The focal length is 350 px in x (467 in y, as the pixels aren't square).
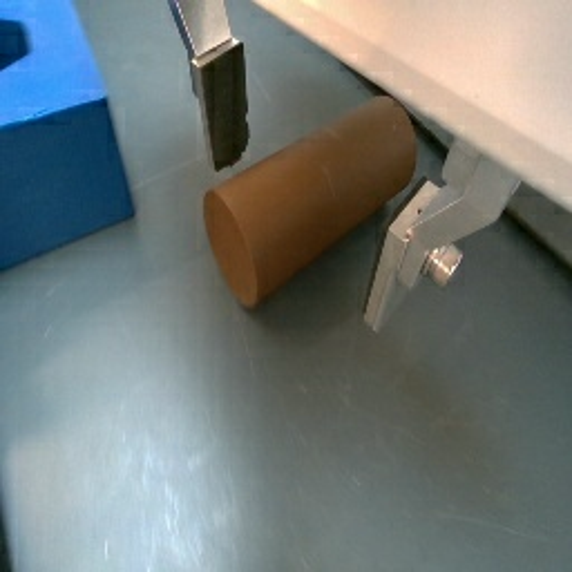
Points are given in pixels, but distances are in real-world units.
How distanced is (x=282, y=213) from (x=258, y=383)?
5.2 centimetres

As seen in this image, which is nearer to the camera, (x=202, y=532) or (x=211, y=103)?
(x=202, y=532)

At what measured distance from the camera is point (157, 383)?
5.42 inches

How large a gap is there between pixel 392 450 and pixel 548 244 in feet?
0.419

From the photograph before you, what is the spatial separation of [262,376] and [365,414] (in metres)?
0.043

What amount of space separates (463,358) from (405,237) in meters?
0.073

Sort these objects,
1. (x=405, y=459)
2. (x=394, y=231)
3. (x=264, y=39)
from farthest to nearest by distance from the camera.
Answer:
(x=264, y=39), (x=405, y=459), (x=394, y=231)

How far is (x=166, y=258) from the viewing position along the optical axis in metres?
0.166

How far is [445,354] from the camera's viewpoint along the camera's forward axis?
6.11 inches

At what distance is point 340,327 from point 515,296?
9.4cm

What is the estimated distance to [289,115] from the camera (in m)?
0.227

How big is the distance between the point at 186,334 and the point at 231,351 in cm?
2.0

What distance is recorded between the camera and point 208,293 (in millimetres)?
159

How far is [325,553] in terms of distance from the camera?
0.116m

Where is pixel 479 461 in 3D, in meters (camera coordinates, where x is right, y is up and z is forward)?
(0.078, -0.051, 0.135)

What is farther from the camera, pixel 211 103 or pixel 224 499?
pixel 211 103

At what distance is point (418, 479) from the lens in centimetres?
13.0

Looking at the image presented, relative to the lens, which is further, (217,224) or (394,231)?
(217,224)

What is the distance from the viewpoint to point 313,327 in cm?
15.6

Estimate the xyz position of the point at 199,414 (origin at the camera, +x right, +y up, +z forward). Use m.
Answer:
(-0.031, -0.037, 0.133)

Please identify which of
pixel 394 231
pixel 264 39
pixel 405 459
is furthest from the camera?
pixel 264 39

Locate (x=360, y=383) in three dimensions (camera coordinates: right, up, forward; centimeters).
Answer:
(3.4, -3.0, 14.5)

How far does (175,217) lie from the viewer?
0.178 m
